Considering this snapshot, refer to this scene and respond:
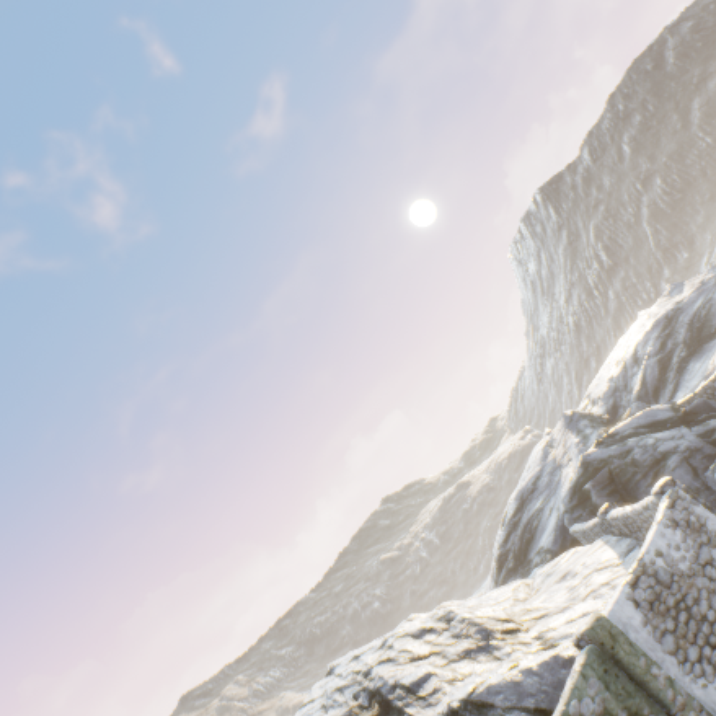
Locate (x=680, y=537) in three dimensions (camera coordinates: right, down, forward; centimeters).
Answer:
(798, 437, 1470)

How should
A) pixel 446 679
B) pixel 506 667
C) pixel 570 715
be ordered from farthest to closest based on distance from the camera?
1. pixel 446 679
2. pixel 506 667
3. pixel 570 715

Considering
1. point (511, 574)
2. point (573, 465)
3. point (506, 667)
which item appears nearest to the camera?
point (506, 667)

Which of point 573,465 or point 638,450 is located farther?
point 573,465

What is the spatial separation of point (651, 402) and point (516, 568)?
12.8 metres

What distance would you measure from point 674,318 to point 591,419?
29.3 ft

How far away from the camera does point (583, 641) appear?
39.2 feet

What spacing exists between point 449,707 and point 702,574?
679 centimetres

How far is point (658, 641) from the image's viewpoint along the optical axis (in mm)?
12337

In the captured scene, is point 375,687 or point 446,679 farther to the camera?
point 375,687

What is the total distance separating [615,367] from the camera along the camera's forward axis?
39.1 m

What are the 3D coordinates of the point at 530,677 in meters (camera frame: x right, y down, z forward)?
(3.85, 7.26, 13.40)

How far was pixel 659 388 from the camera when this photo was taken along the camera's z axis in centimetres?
3335

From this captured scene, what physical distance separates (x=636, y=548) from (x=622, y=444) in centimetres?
727

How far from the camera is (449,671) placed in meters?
18.2

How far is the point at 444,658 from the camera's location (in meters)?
19.3

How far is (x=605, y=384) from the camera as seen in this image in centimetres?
3856

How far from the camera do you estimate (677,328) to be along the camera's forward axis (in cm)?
3531

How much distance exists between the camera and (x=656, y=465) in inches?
964

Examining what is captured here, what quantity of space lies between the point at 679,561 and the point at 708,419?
45.7ft

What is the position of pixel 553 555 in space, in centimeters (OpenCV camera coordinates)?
(947, 958, 2843)

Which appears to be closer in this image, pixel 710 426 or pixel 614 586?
pixel 614 586

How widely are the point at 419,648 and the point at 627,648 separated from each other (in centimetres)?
1048
